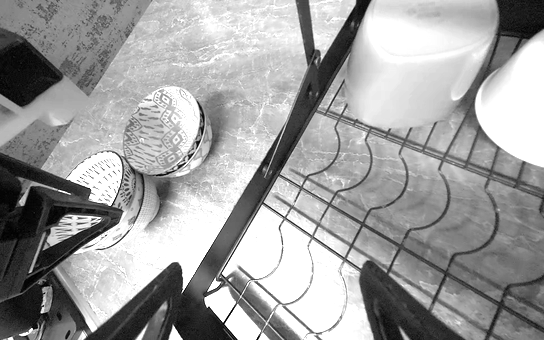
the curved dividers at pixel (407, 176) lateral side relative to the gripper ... right
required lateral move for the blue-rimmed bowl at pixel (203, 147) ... left
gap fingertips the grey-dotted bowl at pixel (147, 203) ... 22.8 centimeters
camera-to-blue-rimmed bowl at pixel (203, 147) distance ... 24.8 centimeters
